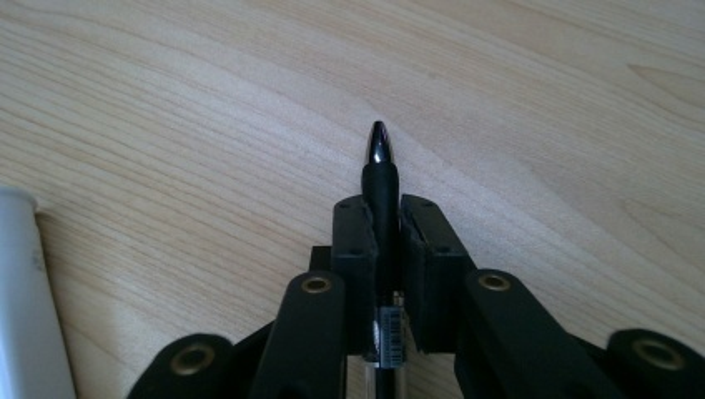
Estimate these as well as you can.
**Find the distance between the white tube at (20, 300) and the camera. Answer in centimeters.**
The white tube at (20, 300) sits about 9.5cm away.

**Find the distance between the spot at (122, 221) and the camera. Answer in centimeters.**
The spot at (122, 221) sits about 11.9cm away.

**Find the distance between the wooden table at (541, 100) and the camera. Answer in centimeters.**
The wooden table at (541, 100) sits about 13.2cm away.

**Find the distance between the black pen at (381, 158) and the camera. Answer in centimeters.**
The black pen at (381, 158) sits about 9.7cm away.

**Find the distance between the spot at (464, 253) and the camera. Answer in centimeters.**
The spot at (464, 253) sits about 7.3cm away.

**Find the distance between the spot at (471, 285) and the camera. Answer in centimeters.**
The spot at (471, 285) sits about 6.8cm away.

